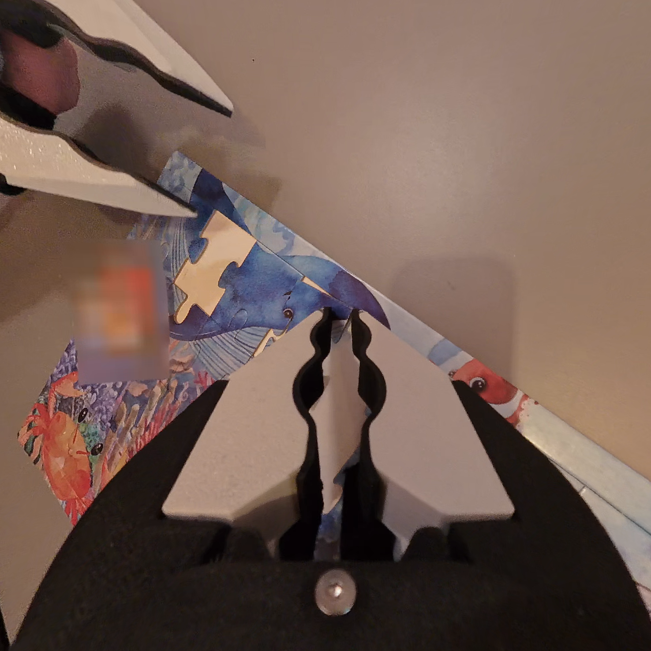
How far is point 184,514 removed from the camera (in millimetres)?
62

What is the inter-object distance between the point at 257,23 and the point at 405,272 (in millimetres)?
164

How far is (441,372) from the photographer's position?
9.6 cm

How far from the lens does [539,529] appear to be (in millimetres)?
57

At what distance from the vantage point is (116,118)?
0.799 feet

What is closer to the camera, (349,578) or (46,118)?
(349,578)

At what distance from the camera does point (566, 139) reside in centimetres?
13.2

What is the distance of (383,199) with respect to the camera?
15.9 cm

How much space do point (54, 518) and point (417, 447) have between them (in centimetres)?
25.6

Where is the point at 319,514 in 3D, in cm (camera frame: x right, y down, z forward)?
(-0.2, 8.4, 15.0)

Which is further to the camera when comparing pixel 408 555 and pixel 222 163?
pixel 222 163

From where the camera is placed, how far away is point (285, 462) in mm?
71

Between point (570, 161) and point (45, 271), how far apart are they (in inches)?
12.16

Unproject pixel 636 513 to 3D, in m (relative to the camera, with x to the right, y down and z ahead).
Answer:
(0.101, 0.061, 0.106)

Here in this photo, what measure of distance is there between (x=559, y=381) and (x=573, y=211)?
62mm

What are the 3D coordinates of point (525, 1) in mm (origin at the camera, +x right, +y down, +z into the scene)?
(79, -126, 145)

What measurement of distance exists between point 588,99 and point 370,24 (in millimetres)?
103

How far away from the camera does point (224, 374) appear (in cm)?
18.2

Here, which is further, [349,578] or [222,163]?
[222,163]

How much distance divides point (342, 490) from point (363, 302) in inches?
3.21

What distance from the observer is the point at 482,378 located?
0.432 feet
